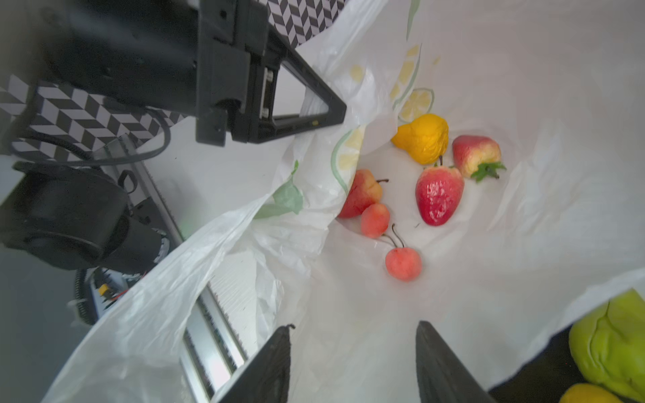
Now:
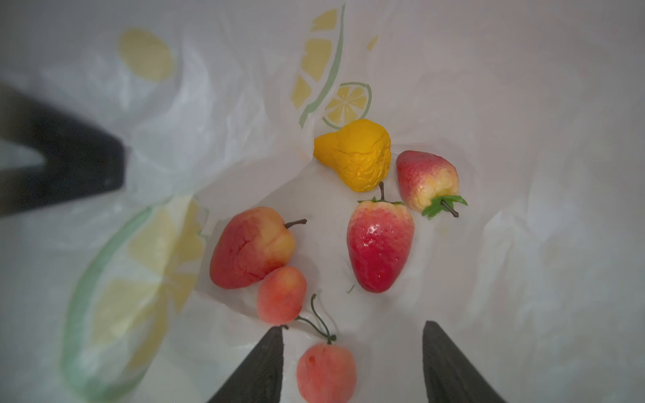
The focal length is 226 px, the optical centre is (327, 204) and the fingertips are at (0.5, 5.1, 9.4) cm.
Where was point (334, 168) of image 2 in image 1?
[406, 149]
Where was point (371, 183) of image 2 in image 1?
[433, 156]
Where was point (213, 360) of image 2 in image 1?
[335, 253]
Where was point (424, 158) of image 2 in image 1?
[474, 139]
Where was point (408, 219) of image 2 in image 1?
[460, 177]
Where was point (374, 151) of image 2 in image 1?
[436, 133]
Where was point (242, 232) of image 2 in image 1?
[355, 180]
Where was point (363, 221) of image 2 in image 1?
[427, 177]
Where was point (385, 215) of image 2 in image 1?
[443, 172]
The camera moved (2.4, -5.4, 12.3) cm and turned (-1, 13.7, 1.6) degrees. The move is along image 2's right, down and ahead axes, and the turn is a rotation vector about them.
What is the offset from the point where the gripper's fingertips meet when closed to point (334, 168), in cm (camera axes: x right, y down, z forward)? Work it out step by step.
In image 1: (406, 149)
Lens distortion: small, but non-square pixels can throw off triangulation
Depth ~ 24.7 cm
Right of the camera ~ 0.7 cm
Down from the camera ~ -3.7 cm
Offset = (right, down, depth) - fingertips = (0.7, -3.7, 24.7) - (0.5, 5.1, 9.4) = (0.2, -8.8, 15.3) cm
Between the fingers? no
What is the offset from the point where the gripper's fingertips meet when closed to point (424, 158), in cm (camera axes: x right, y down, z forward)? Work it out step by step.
In image 1: (474, 139)
Lens distortion: small, but non-square pixels can throw off triangulation
Depth ~ 24.6 cm
Right of the camera ~ 10.5 cm
Down from the camera ~ -4.7 cm
Offset = (right, down, depth) - fingertips = (10.5, -4.7, 24.6) - (0.5, 5.1, 9.4) = (10.0, -9.8, 15.2) cm
Between the fingers? no
